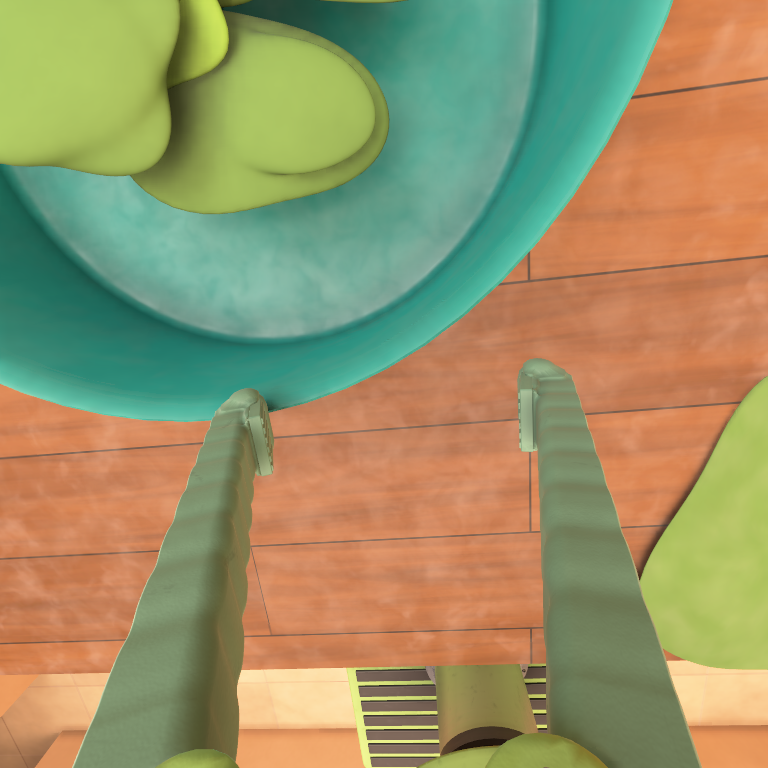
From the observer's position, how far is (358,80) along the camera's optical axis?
0.817 feet

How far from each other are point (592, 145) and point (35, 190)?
0.47 m

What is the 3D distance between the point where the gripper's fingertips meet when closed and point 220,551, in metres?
0.14

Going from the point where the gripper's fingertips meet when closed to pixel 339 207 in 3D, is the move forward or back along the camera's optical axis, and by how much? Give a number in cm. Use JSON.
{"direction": "forward", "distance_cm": 13.3}

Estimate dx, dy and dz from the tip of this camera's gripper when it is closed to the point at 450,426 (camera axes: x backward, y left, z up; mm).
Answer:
(-193, -66, -32)

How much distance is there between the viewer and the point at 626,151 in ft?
1.13

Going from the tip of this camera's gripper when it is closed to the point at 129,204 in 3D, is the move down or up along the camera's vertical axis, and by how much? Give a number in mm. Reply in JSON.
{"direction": "up", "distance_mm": 182}

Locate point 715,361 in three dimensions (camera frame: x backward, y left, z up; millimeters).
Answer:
(-389, -323, 22)

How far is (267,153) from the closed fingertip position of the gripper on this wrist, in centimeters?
18.5

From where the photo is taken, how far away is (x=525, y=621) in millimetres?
494

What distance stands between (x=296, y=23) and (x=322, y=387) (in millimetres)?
314

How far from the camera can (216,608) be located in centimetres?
8.8

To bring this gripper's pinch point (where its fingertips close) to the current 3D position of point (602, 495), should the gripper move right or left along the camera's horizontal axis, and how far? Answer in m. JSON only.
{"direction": "right", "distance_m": 0.053}

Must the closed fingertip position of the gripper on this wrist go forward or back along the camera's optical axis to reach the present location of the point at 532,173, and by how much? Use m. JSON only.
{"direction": "forward", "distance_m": 0.024}

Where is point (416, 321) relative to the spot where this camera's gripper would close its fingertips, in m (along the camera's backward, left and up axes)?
(-0.003, -0.015, 0.050)

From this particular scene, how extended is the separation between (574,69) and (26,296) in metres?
0.42

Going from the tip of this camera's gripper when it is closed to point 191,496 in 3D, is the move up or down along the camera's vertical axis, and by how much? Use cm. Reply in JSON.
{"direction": "down", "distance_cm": 2.3}

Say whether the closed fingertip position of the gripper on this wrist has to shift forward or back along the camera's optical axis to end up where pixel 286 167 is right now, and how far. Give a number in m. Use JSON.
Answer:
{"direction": "forward", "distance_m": 0.032}

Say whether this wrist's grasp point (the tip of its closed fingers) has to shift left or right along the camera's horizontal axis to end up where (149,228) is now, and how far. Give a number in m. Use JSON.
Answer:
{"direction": "left", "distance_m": 0.229}

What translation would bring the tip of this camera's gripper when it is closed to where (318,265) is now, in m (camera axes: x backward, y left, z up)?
(-0.149, 0.067, 0.126)
